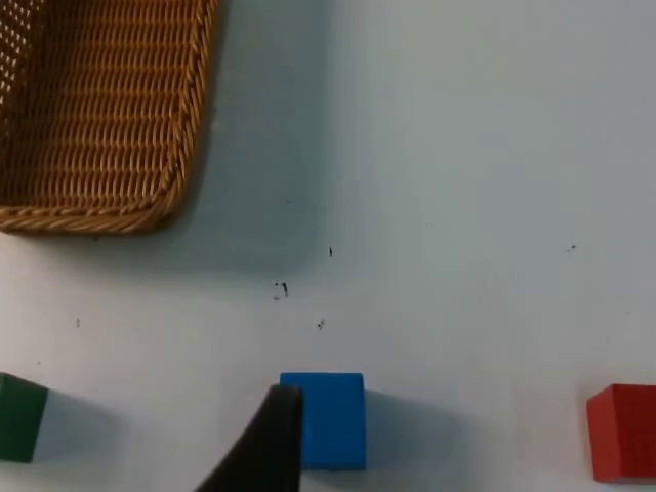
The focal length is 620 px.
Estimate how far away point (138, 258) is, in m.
0.463
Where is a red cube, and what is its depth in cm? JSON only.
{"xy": [622, 410], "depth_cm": 33.8}
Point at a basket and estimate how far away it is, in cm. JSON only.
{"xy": [104, 77], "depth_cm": 52.4}
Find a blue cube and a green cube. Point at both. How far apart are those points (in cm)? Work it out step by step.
Blue cube: pixel (333, 397), depth: about 35.7 cm
Green cube: pixel (24, 397), depth: about 39.8 cm
Offset in the image plane: about 19.5 cm
Depth offset = 39.8 - 35.7 = 4.1 cm
Total distance = sqrt(offset in the image plane^2 + depth offset^2) = sqrt(19.5^2 + 4.1^2) = 19.9 cm
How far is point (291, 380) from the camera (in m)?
0.364
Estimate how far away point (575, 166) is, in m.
0.458
